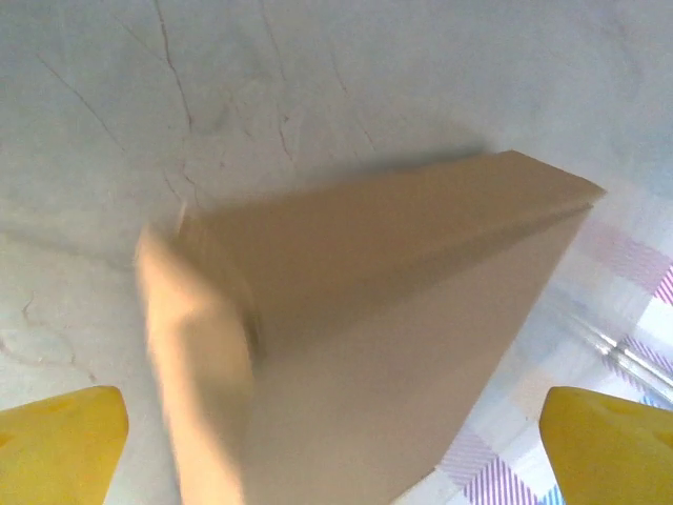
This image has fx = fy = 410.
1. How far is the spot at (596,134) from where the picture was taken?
It's about 22.4 centimeters away.
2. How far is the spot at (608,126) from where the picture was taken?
It's about 22.7 centimeters away.
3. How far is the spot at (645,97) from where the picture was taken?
It's about 23.2 centimeters away.
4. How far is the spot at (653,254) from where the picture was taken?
It's about 47.3 centimeters away.
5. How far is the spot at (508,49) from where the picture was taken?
It's about 14.7 centimeters away.
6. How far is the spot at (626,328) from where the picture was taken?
It's about 66.0 centimeters away.
